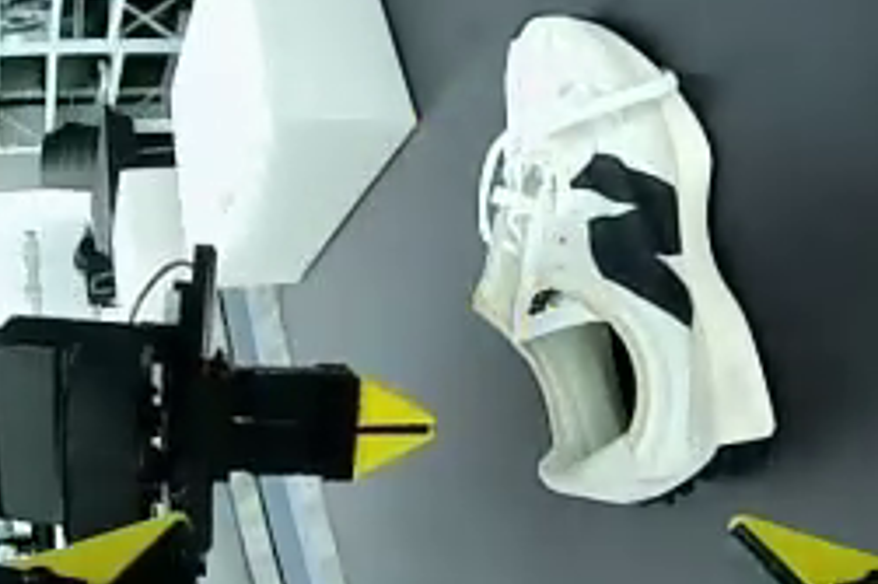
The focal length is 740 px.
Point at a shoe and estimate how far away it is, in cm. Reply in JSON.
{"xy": [610, 278], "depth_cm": 34.9}
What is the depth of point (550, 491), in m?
0.531
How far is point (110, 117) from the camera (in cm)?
348.9
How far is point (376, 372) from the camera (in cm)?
77.1
